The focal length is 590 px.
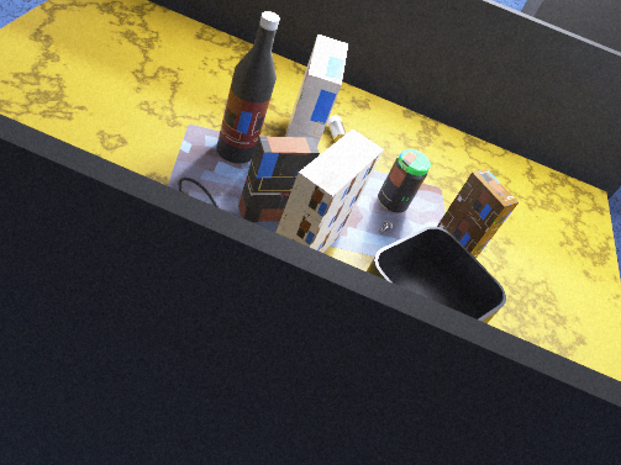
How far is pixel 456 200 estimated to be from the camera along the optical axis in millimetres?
1076

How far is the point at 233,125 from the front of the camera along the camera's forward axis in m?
1.06

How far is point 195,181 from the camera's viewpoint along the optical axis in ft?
3.48

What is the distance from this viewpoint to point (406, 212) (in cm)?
117.6

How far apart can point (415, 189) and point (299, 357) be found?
2.344 feet

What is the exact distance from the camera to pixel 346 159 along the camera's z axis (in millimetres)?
891

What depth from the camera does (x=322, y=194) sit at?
0.84m

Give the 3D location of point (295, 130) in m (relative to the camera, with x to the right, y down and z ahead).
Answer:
(-0.028, -0.195, 1.107)

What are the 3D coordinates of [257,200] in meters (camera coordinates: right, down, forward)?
(-0.090, -0.055, 1.001)

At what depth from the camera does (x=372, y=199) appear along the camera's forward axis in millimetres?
1173

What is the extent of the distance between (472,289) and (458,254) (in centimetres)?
6.4

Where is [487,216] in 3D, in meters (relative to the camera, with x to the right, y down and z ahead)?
(0.306, -0.029, 1.026)

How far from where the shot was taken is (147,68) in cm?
124.3

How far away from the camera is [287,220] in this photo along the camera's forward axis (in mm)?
911

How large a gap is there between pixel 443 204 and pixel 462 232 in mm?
153
